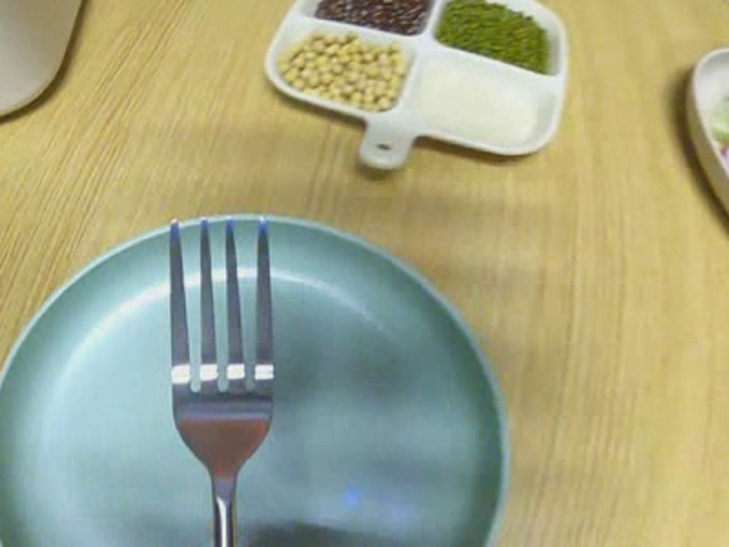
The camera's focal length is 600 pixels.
### Does the point at (616, 402) lie beyond 52 cm of the camera? Answer yes or no.
No

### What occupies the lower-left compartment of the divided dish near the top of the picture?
Round, pale yellow beans.

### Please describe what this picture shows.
A metal fork is positioned over a round pale green-blue plate on a wood-grain table, with a white divided dish holding beans and a white substance behind it and parts of other white objects at the edges.

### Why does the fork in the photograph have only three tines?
The fork in fact has four tines, not three.

### What depth would a depth sensor at the camera report for the round pale-green ceramic plate at (70, 511)? In centimetres, please.
20.0 cm

### Give me the depth of the spot at pixel (540, 447). In centimetres, please.
24.2 cm

